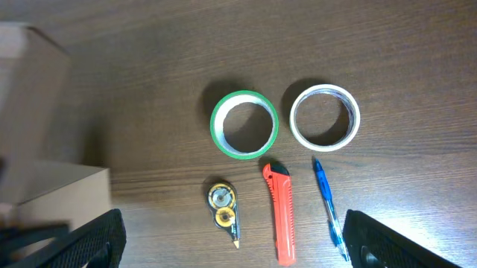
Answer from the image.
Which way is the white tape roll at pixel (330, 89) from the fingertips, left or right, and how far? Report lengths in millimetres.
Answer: right 126 mm
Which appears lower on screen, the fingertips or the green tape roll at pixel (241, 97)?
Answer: the fingertips
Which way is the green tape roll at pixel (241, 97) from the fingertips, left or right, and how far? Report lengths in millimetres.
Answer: right 5 mm
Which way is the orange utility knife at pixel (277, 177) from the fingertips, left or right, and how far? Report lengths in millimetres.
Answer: right 56 mm
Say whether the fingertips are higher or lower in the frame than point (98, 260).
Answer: higher
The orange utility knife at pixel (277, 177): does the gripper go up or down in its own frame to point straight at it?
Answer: down
